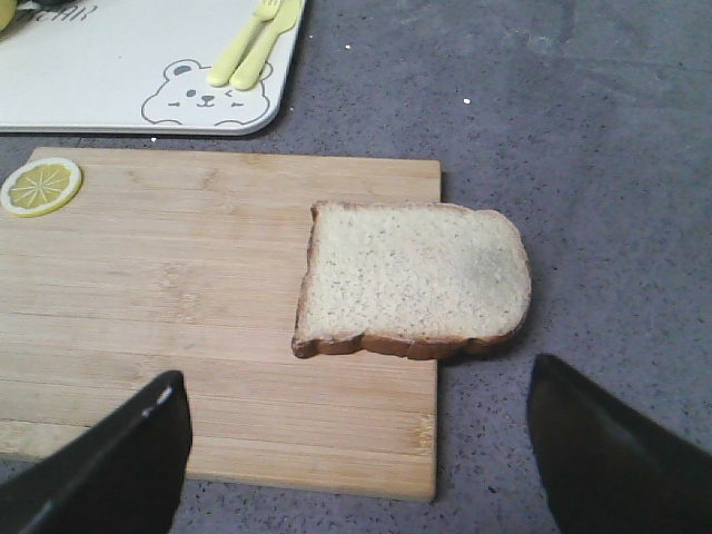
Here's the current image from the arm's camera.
Input: Left of the end effector or right of it, where's the bread?
Output: right
Input: tcp to the bread along the approach axis, how far
In inches, please. Round it. Number only.
Output: 8
